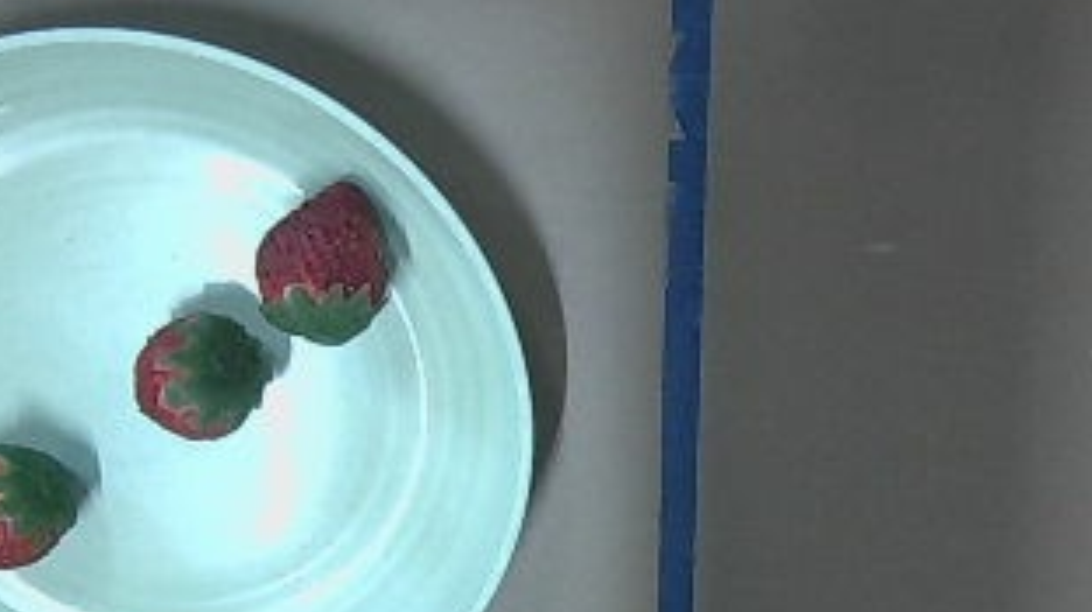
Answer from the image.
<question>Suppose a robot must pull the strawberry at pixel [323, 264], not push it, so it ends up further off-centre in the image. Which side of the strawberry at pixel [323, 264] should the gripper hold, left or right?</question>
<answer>Left.</answer>
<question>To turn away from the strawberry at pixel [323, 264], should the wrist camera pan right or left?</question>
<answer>Right.</answer>
